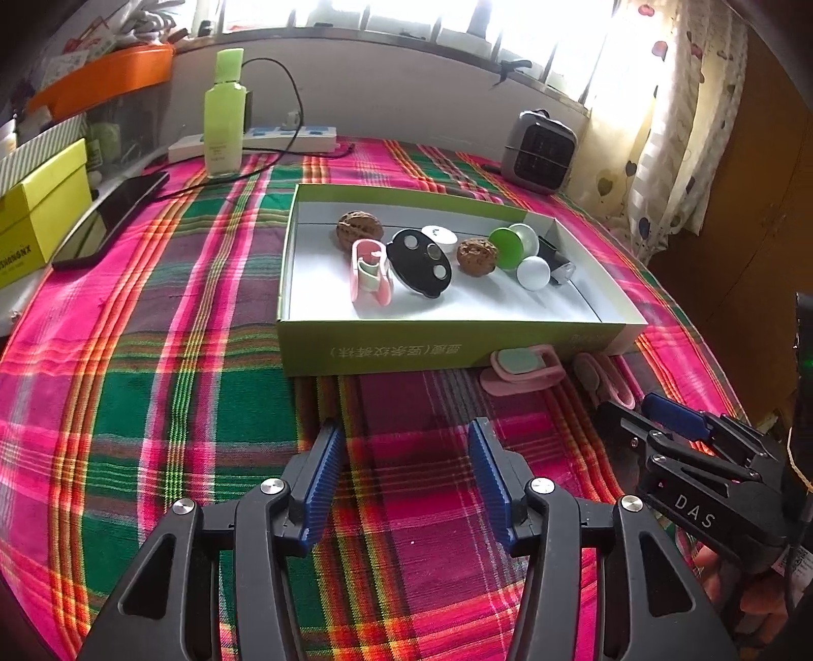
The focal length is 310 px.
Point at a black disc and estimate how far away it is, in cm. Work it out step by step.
Position in the image: (419, 262)
Opposite edges: (392, 237), (446, 287)
Size in the image = sqrt((446 - 392)^2 + (287 - 237)^2) = 74 px
True size: about 4.6 cm
Distance = focal length * true size / size in the image = 310 * 4.6 / 74 = 19.3 cm
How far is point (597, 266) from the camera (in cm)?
22.5
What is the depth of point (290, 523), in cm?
6.8
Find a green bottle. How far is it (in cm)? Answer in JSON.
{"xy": [224, 115], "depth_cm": 21.8}
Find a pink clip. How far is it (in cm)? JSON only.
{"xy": [370, 272], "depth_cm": 17.9}
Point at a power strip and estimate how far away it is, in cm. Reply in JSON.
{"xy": [254, 140], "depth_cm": 31.9}
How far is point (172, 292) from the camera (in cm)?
15.3
